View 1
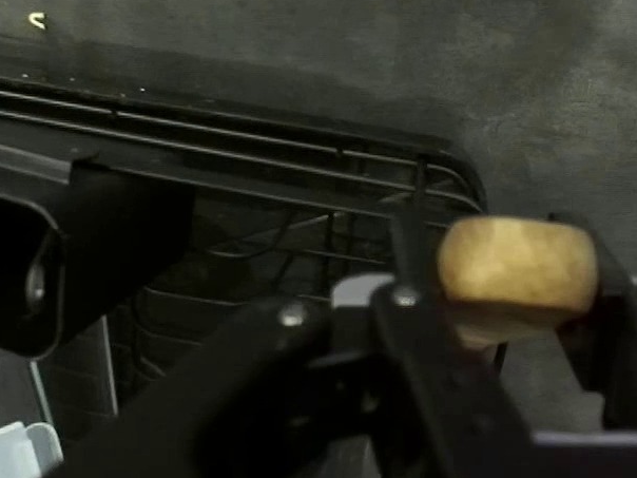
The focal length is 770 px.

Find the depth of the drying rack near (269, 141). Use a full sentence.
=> Measured from the camera, the drying rack near (269, 141) is 34.8 centimeters away.
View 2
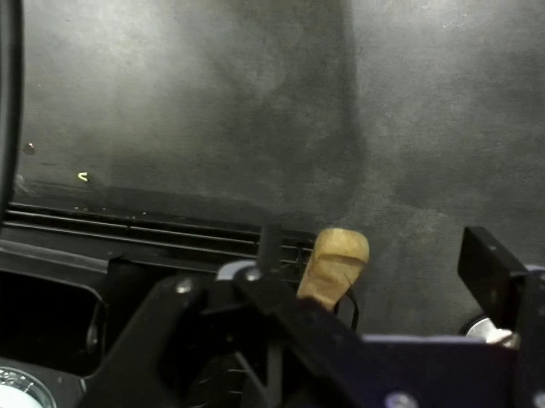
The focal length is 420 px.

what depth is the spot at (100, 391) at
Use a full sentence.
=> The estimated depth of the spot at (100, 391) from the camera is 8.0 centimeters.
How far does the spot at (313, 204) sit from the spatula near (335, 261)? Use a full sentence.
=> The spatula near (335, 261) and the spot at (313, 204) sit about 18.8 centimeters from each other.
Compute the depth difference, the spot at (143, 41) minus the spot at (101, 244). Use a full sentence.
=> Along the optical axis, the spot at (143, 41) is offset behind the spot at (101, 244) by 5.2 centimeters.
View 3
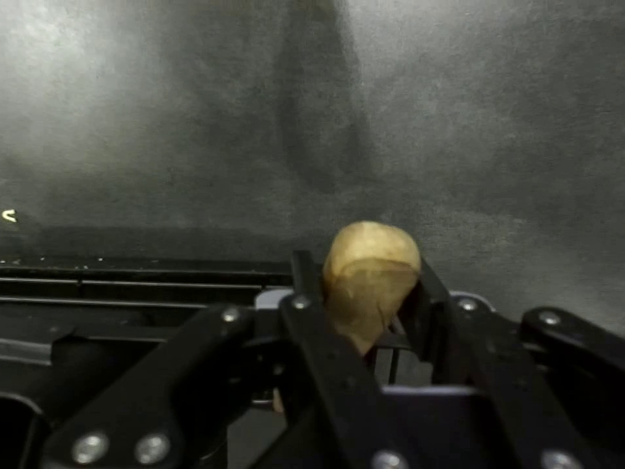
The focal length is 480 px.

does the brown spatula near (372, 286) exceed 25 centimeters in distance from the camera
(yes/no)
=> no
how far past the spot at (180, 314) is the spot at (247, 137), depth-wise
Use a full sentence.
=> Subtracting the depth of the spot at (180, 314) from that of the spot at (247, 137) gives 5.5 centimeters.
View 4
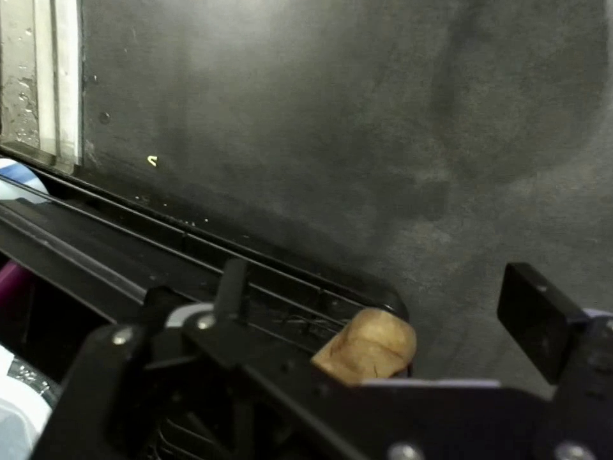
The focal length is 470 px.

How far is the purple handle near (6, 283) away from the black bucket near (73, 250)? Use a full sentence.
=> Measured in 3D, the distance from the purple handle near (6, 283) to the black bucket near (73, 250) is 3.6 centimeters.
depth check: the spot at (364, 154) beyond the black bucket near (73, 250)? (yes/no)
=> yes
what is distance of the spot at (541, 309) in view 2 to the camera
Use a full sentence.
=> The estimated depth of the spot at (541, 309) in view 2 from the camera is 9.6 centimeters.
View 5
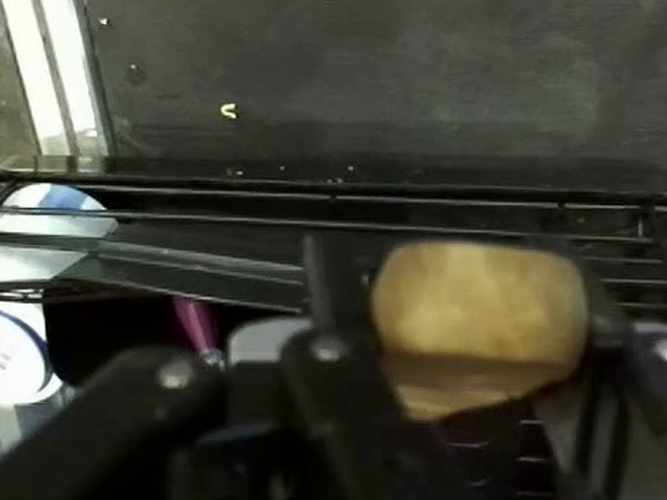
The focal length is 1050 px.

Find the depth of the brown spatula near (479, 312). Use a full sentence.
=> In this image, the depth of the brown spatula near (479, 312) is roughly 13.4 centimeters.
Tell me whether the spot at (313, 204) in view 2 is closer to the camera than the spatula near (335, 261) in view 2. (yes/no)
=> no
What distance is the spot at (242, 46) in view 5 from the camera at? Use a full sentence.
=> Seen from the camera, the spot at (242, 46) in view 5 lies at a depth of 52.5 centimeters.
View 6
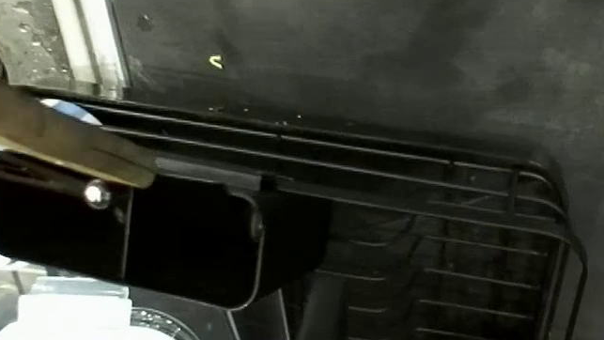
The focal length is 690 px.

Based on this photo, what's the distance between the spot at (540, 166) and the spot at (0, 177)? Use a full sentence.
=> The spot at (540, 166) and the spot at (0, 177) are 28.6 centimeters apart.
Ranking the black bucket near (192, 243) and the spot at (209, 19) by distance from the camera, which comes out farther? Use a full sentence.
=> Checking the black bucket near (192, 243) against the spot at (209, 19), the farther from the camera turns out to be the spot at (209, 19).
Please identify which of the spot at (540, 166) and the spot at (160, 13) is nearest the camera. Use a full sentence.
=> Between the spot at (540, 166) and the spot at (160, 13), the one that comes first in depth is the spot at (540, 166).
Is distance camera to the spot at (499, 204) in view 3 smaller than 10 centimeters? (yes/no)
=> no
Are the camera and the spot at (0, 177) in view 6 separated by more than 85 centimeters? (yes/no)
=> no
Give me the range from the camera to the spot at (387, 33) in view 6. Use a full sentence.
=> The depth at the spot at (387, 33) in view 6 is 42.5 centimeters.
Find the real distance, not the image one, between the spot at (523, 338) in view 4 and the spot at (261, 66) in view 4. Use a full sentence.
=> The 3D distance between the spot at (523, 338) in view 4 and the spot at (261, 66) in view 4 comes to 24.9 centimeters.
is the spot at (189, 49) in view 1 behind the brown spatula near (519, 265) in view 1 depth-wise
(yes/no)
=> yes
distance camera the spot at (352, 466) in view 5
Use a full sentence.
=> Seen from the camera, the spot at (352, 466) in view 5 lies at a depth of 9.8 centimeters.
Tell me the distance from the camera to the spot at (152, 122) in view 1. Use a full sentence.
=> The spot at (152, 122) in view 1 appears at a camera distance of 35.6 centimeters.
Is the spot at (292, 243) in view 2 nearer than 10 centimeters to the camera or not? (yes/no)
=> no
